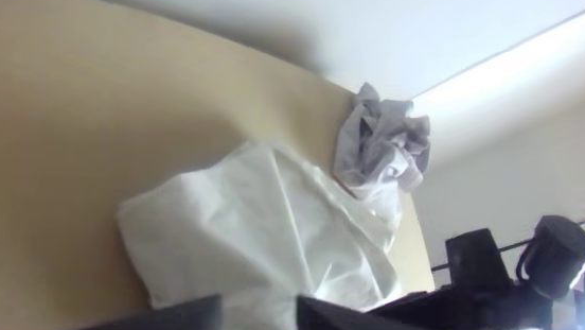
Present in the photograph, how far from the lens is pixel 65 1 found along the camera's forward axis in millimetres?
352

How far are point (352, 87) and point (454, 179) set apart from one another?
1.23 meters

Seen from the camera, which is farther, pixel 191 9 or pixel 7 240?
pixel 191 9

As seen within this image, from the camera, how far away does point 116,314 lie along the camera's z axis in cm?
26.9

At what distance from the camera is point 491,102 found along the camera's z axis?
1.30m

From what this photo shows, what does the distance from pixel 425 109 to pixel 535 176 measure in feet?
3.01

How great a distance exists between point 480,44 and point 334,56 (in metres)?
0.45

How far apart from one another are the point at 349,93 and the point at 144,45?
472 millimetres

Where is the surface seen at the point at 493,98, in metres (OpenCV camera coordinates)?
(0.787, -0.279, 1.267)

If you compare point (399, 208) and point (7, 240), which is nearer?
point (7, 240)

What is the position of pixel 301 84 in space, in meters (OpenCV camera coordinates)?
(0.018, -0.145, 0.648)

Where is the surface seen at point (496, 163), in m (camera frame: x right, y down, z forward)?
(1.120, -0.036, 1.788)

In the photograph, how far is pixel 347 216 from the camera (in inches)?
15.91

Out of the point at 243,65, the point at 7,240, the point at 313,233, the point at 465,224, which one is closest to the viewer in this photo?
the point at 7,240

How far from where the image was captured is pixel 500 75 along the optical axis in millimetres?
1103

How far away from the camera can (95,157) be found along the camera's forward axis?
1.036ft

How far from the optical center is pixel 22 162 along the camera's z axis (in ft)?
0.85

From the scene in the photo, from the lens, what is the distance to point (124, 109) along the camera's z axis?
0.36 metres

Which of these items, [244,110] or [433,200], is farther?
[433,200]

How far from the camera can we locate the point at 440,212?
6.470ft

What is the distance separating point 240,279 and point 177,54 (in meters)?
0.32

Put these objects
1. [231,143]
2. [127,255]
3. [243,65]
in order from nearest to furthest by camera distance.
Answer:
[127,255]
[231,143]
[243,65]

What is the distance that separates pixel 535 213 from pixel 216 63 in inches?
70.04
